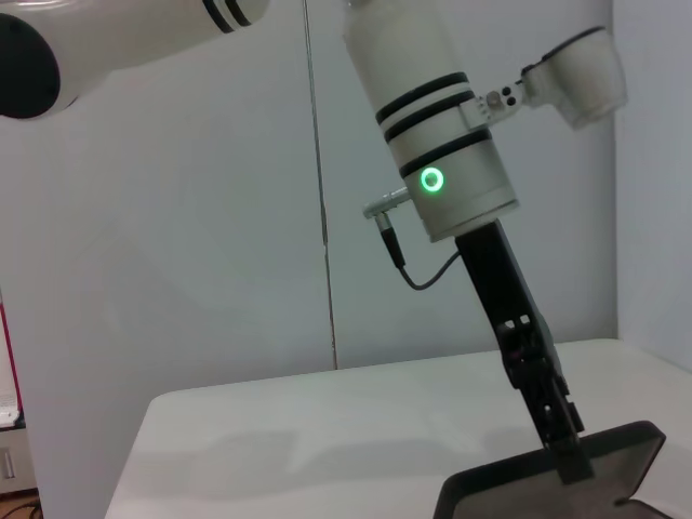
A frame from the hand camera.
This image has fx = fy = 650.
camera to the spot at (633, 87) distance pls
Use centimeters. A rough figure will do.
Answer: Approximately 75 centimeters.
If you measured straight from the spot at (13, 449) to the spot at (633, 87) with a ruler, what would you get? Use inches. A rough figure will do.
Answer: Approximately 72 inches.
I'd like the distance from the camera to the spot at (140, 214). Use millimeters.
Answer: Approximately 755 millimeters.
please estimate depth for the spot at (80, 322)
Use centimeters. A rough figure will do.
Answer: Approximately 77 centimeters.
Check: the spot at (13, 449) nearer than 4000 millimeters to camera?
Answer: Yes.
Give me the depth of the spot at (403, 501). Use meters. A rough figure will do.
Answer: Approximately 0.52 meters.
